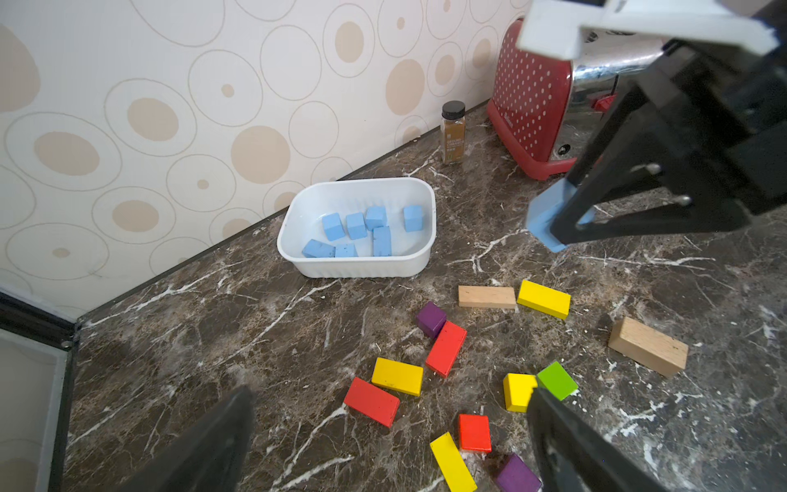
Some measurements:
Q: Let me know the length of the red block at <367, 398>. Answer in inches.
A: 2.4
Q: Find the real distance, not the image one, between the yellow brick at <539, 298> and the yellow slab at <400, 376>. Answer in inches.
A: 8.2
